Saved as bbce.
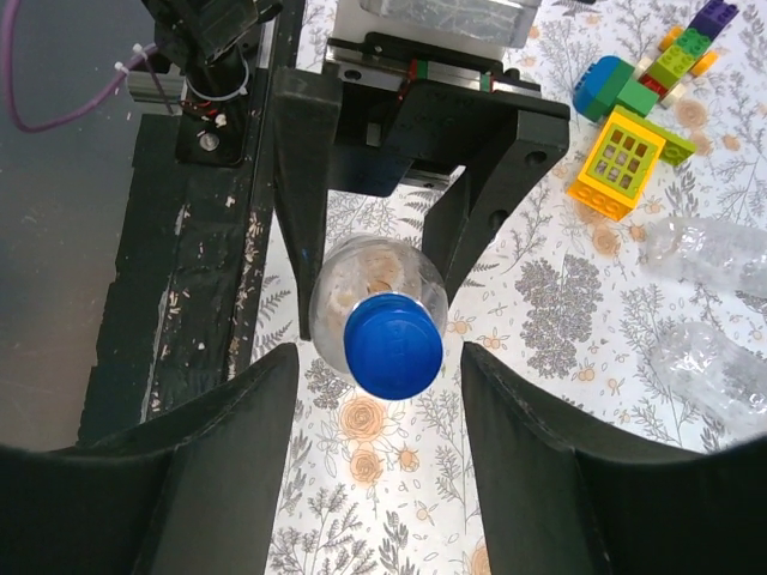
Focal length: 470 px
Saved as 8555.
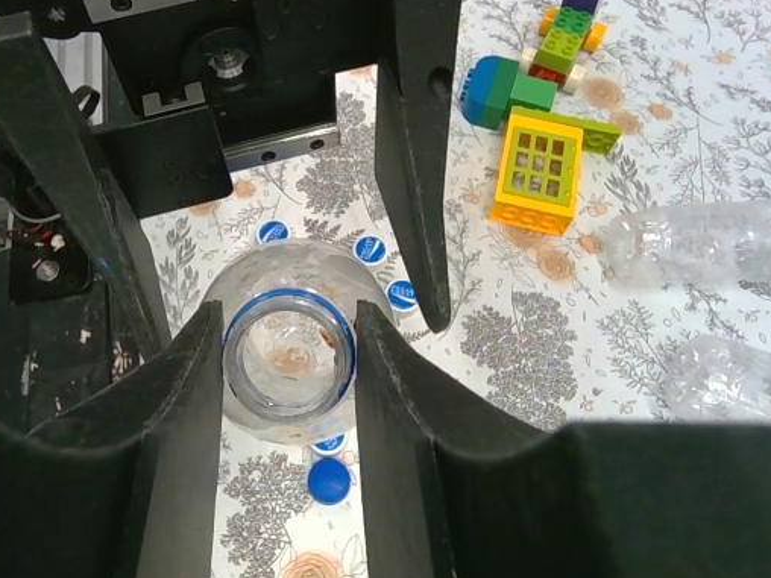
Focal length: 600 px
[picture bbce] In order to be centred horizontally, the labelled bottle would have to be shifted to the left.
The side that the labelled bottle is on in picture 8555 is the right.
